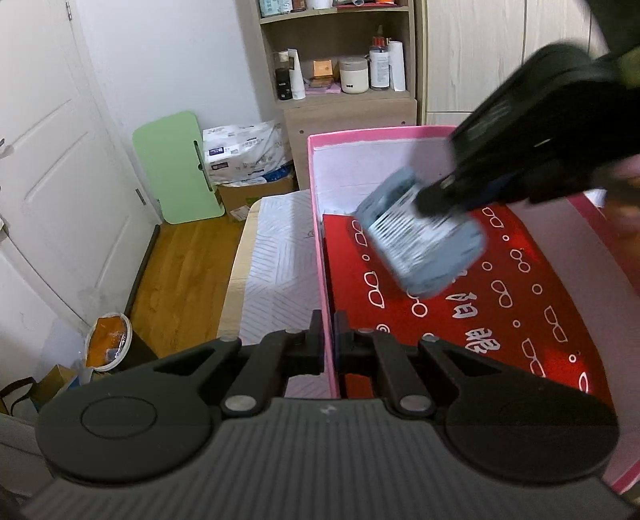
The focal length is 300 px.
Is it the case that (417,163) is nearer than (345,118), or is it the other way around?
(417,163)

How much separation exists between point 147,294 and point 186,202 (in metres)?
0.557

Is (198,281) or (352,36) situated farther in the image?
(198,281)

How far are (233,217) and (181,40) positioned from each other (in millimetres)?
930

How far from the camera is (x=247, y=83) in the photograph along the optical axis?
3.855ft

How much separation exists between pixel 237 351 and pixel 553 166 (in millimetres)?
150

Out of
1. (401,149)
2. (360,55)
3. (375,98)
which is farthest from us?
(360,55)

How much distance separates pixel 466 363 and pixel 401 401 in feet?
0.096

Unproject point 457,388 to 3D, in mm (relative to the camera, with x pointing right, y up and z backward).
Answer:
(32, -34, -61)

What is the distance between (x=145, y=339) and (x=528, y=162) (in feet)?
4.615

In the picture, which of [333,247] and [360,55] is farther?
[360,55]

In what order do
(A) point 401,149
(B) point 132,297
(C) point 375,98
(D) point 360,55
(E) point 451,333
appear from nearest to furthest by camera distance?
(E) point 451,333
(A) point 401,149
(C) point 375,98
(D) point 360,55
(B) point 132,297

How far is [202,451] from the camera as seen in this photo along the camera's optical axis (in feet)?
0.139

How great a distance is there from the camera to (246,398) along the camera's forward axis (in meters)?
0.060

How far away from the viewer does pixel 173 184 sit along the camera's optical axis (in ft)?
4.775

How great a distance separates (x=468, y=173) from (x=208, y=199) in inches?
61.87

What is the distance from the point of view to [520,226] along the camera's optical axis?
10.32 inches

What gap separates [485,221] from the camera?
272 millimetres

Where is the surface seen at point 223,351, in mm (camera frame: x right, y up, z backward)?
(-30, -31, -81)

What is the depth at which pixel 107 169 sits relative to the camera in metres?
1.151

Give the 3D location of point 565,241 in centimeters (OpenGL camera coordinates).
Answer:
(21.3, 0.5, -20.0)

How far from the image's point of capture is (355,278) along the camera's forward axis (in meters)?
0.238

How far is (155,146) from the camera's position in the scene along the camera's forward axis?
130.8 cm
